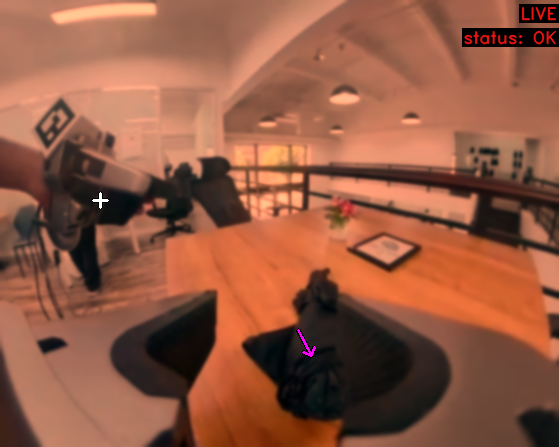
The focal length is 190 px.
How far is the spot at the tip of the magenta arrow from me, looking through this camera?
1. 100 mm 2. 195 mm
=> 2
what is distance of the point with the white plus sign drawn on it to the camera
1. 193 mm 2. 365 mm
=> 1
